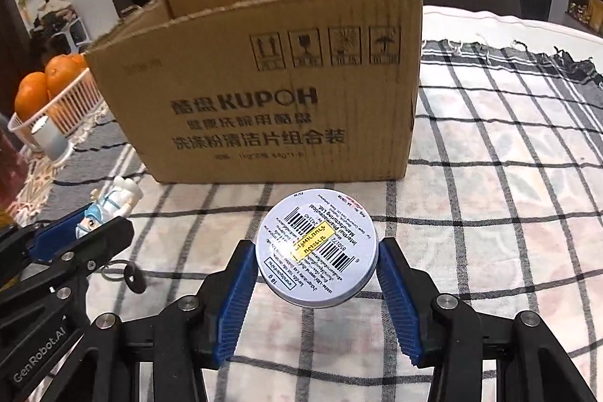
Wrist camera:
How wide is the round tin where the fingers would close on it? Around 47 millimetres
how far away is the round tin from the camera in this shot Around 112 millimetres
